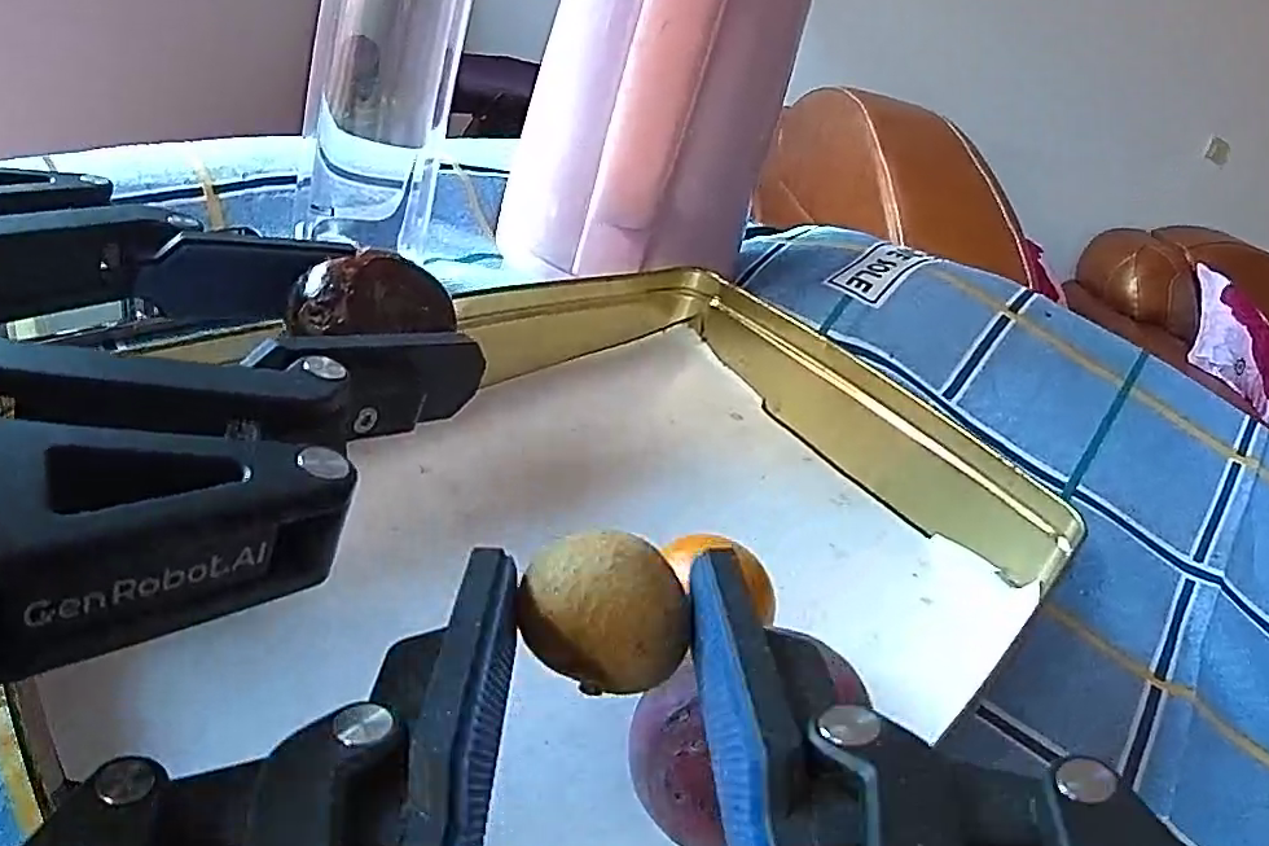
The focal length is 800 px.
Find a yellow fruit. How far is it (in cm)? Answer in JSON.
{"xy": [601, 613], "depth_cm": 10.9}
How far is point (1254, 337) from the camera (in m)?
1.741
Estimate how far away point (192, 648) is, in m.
0.166
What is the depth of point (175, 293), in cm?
14.7
